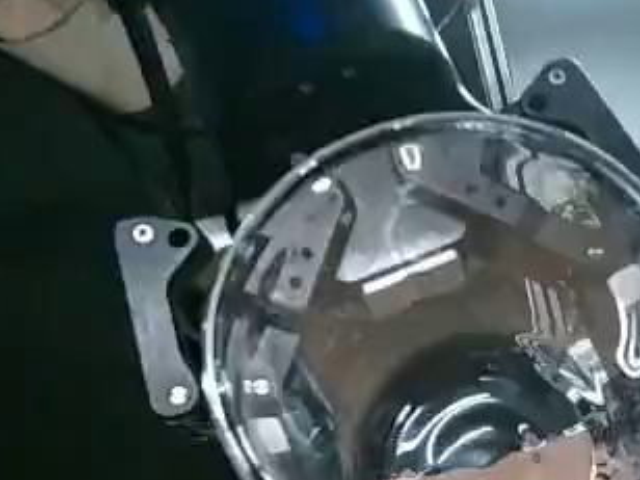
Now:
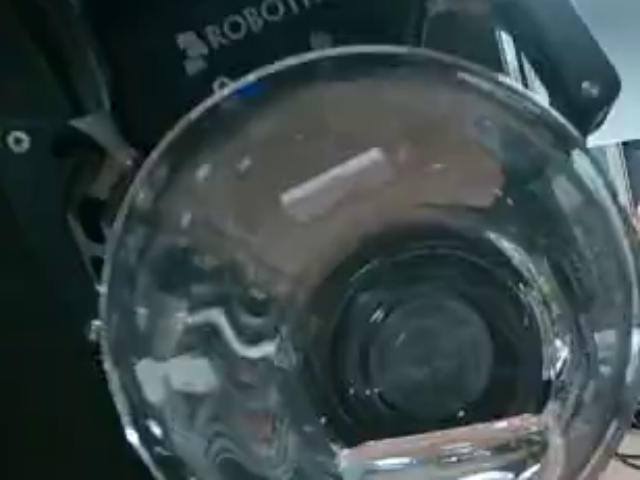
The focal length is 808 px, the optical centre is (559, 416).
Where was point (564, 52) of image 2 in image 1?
moved
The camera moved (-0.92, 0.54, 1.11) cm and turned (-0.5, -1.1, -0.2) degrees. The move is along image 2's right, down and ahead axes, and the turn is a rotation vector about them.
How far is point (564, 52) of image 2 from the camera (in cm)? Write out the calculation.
In image 1: it moved, so can't triangulate
Estimated depth ≈ 24.2 cm
